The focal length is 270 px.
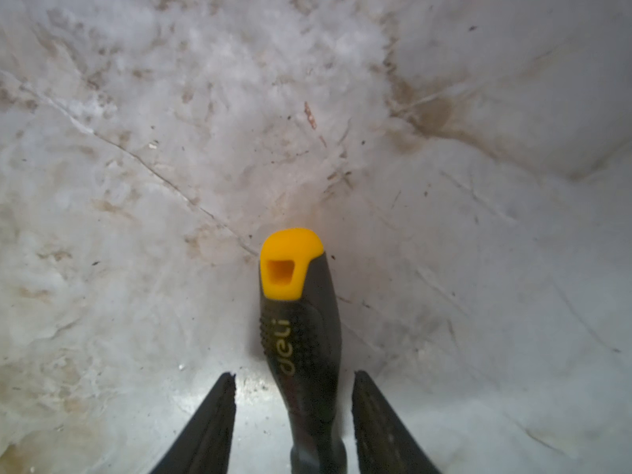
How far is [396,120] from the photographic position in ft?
0.314

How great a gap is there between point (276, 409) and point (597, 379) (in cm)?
11.8

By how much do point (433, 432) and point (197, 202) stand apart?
0.125m

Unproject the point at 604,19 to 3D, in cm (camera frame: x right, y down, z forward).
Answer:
(9.0, -6.4, 9.1)

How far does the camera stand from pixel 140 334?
108 mm

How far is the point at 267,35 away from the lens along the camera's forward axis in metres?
0.094

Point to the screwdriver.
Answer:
(299, 328)

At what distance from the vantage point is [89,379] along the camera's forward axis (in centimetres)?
11.1

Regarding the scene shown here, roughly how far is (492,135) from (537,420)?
9.9cm

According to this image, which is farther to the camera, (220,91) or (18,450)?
(18,450)

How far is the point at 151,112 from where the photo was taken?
9.8 cm

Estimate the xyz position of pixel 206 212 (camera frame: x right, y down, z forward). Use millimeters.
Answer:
(-43, -9, 101)

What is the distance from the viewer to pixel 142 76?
0.316 ft

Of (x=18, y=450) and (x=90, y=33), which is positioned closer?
(x=90, y=33)

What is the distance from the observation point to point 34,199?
10.3cm

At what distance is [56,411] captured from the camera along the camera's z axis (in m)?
0.113

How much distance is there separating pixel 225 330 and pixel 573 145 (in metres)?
0.138
